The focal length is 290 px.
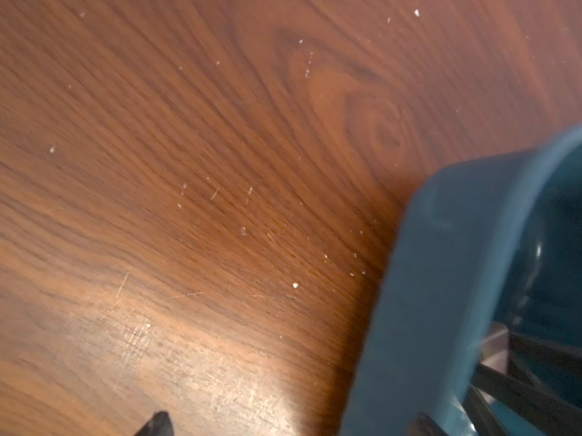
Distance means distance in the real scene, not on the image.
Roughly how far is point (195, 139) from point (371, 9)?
11.7cm

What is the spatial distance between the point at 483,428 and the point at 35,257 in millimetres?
227

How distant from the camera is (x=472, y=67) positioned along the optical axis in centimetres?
19.2

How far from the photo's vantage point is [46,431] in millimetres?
138

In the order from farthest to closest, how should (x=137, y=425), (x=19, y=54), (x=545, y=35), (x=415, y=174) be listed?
(x=545, y=35) > (x=415, y=174) > (x=137, y=425) > (x=19, y=54)

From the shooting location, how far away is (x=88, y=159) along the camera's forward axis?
134mm

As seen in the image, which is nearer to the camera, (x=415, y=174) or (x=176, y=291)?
(x=176, y=291)

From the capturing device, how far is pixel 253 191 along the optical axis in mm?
158

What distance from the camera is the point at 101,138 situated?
135 millimetres

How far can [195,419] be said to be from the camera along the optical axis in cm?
16.1

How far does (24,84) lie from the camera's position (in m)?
0.125

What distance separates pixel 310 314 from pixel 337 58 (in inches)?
5.42

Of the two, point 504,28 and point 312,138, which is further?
point 504,28

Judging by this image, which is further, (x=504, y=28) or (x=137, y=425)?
(x=504, y=28)

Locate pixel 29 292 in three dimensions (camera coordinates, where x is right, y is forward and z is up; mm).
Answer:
(-121, 131, -32)

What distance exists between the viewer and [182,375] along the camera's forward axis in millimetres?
156

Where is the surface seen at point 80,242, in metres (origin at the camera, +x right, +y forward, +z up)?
(-0.100, 0.136, -0.011)

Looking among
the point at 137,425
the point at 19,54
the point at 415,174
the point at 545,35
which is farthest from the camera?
the point at 545,35

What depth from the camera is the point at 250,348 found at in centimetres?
16.6

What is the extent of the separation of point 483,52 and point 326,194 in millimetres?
134

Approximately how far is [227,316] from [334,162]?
102 mm

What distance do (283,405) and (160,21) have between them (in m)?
0.206

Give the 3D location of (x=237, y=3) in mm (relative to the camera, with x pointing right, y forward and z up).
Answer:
(-26, 148, 97)
